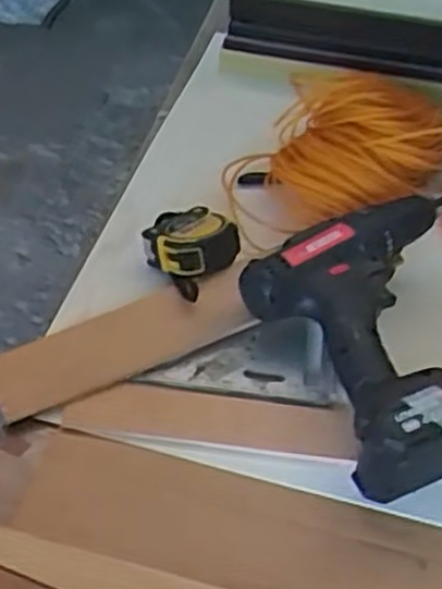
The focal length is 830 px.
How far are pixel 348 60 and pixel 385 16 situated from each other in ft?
0.244

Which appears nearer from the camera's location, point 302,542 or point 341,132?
point 302,542

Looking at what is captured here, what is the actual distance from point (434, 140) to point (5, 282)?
3.889 feet

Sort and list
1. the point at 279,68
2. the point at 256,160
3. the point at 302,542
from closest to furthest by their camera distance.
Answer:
the point at 302,542
the point at 256,160
the point at 279,68

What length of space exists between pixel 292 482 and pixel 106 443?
0.132 m

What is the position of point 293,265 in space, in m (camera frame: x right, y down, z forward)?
(0.055, -0.023, 0.633)

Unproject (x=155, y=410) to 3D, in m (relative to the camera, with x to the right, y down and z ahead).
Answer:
(-0.048, 0.084, 0.605)

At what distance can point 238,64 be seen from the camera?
0.949 meters

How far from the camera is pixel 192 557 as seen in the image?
0.526 m

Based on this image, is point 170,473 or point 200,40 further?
point 200,40

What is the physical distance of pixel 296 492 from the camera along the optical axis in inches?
22.64

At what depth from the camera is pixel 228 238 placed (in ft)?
2.231

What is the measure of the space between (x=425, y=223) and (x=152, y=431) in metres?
0.285

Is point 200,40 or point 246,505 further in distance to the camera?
point 200,40

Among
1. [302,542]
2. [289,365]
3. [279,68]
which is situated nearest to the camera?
[302,542]

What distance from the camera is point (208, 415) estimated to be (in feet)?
1.988

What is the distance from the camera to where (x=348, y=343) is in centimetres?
59.2

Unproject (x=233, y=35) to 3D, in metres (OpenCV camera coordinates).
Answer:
(0.015, -0.299, 0.949)

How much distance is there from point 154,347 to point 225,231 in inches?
4.59

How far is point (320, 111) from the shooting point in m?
0.848

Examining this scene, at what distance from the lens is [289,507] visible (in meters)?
0.566

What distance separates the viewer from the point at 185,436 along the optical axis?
593 millimetres

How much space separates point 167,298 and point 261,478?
160mm
